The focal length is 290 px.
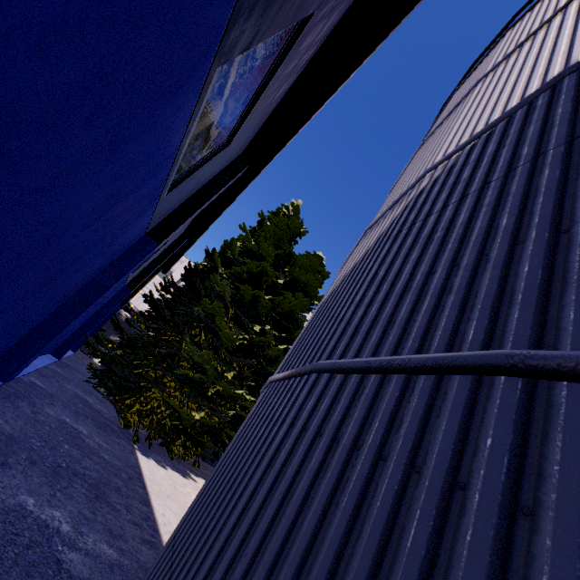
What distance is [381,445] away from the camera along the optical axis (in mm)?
1373

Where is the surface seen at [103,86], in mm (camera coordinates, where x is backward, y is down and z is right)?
(-2330, -1635, -1496)

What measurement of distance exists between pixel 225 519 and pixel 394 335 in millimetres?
1721

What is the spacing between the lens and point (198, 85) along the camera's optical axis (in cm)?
366

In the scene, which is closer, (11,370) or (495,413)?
(495,413)

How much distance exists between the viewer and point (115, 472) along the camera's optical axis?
654cm

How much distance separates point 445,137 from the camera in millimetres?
4551

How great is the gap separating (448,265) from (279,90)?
301 inches

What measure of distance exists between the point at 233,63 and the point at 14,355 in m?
8.11

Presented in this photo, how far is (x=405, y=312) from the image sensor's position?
2.00 meters

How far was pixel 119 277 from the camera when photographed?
8445mm

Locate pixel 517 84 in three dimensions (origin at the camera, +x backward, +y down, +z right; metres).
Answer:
(-3.51, -2.49, 2.75)

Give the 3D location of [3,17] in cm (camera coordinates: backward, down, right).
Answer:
(-141, -132, -139)

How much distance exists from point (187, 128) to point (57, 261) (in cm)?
303

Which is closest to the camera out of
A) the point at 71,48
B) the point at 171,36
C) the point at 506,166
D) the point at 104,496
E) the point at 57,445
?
the point at 71,48

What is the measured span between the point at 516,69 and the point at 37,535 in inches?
332

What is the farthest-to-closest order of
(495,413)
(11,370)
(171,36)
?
(11,370) > (171,36) > (495,413)

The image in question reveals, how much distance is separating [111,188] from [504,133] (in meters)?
4.75

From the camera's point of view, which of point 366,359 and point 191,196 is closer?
point 366,359

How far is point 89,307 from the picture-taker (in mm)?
8039

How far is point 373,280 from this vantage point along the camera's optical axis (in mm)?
2807

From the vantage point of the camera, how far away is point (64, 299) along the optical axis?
24.5 feet

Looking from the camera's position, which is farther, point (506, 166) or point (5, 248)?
point (5, 248)
